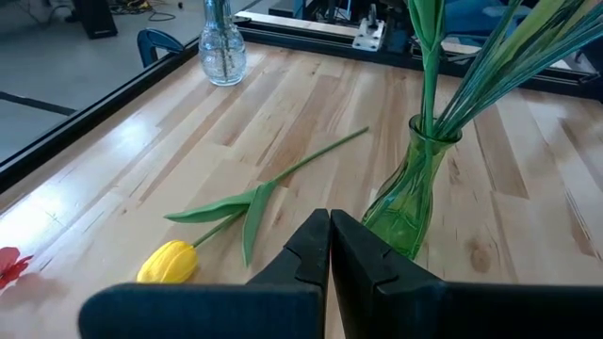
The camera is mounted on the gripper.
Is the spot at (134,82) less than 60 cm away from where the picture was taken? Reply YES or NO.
YES

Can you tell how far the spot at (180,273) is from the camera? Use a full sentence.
The distance between the camera and the spot at (180,273) comes out to 24.1 cm.

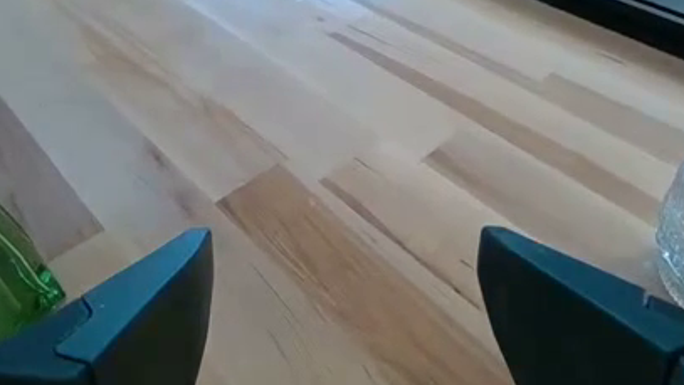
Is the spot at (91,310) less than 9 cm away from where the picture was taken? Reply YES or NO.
YES

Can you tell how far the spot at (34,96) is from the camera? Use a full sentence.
The distance between the camera and the spot at (34,96) comes out to 29.3 cm.

